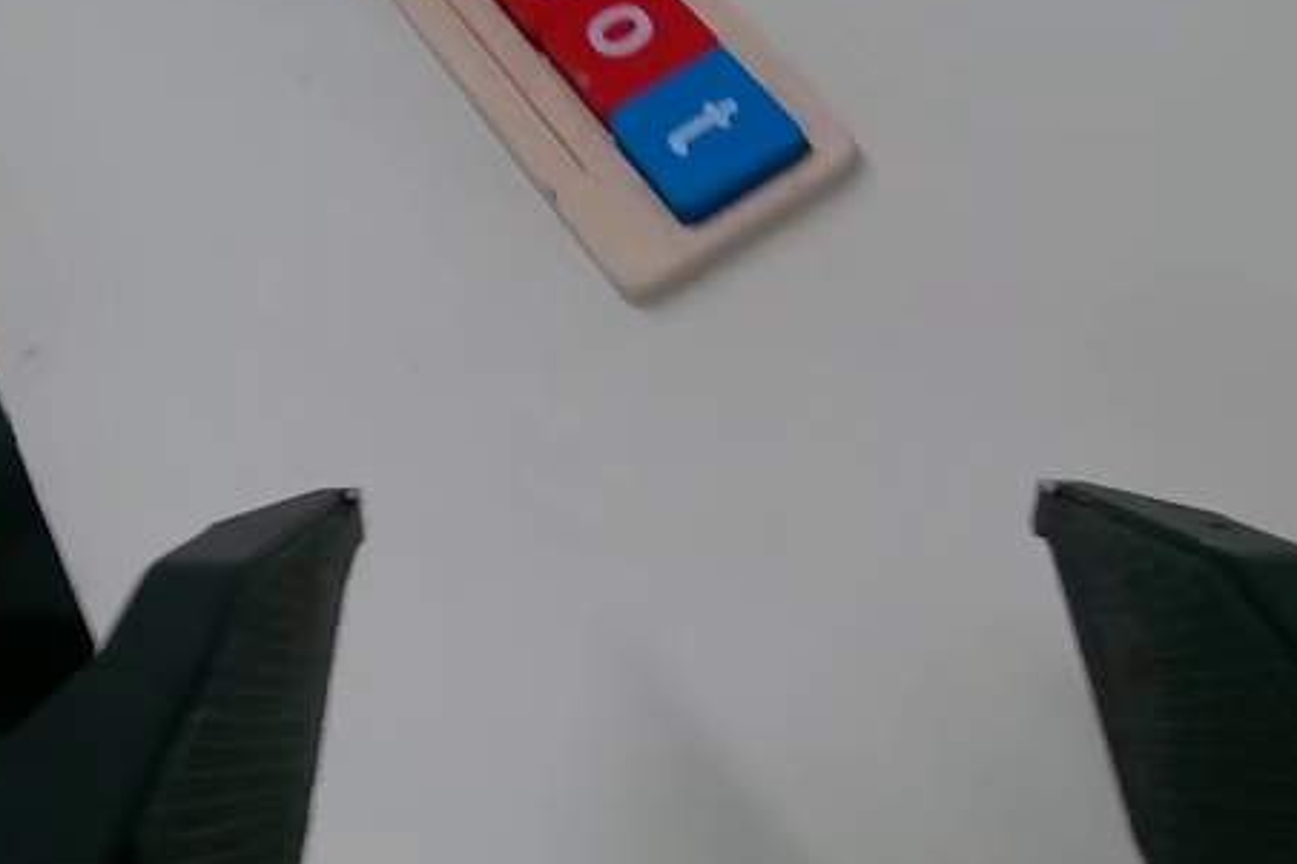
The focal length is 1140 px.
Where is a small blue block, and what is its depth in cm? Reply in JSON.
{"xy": [707, 133], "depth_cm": 23.3}
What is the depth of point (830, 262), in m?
0.222
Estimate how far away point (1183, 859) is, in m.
0.080
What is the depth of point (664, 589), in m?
0.196
